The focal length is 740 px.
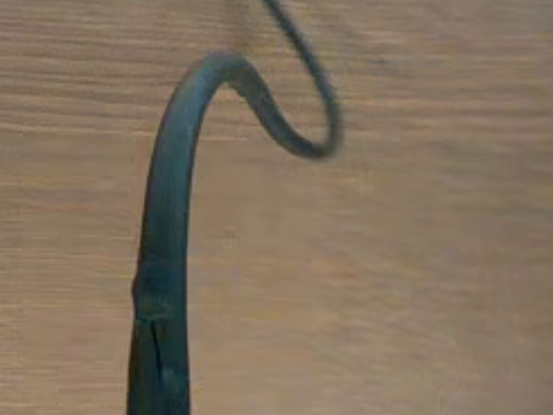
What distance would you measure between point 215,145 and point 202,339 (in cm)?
8.3

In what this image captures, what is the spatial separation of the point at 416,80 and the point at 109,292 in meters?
0.164

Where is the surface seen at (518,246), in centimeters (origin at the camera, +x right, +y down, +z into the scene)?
(9.9, 1.7, 32.4)

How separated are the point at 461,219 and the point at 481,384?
0.068 m

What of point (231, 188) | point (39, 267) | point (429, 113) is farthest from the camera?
point (429, 113)

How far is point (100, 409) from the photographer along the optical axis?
0.916 feet

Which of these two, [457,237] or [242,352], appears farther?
[457,237]

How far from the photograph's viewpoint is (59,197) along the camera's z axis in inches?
11.78

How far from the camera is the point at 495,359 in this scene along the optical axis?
0.310 m

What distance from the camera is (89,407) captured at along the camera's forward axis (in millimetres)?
279

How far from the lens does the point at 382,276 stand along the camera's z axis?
12.28 inches

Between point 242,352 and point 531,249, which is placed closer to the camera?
point 242,352

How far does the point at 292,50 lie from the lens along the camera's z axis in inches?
13.11

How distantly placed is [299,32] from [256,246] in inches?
3.97

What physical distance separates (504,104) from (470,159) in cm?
3.1

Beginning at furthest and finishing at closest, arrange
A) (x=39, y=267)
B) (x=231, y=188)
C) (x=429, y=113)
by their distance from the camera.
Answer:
1. (x=429, y=113)
2. (x=231, y=188)
3. (x=39, y=267)

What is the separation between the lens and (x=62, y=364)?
0.923 feet

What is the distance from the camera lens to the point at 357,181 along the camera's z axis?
32.1cm

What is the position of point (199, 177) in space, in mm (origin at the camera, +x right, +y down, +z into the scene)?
(-33, -13, 311)

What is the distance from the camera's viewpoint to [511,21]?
1.159 ft

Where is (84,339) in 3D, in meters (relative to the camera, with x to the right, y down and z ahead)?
(-0.077, 0.053, 0.285)

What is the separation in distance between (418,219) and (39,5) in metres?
0.191

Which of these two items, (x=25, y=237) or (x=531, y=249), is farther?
(x=531, y=249)
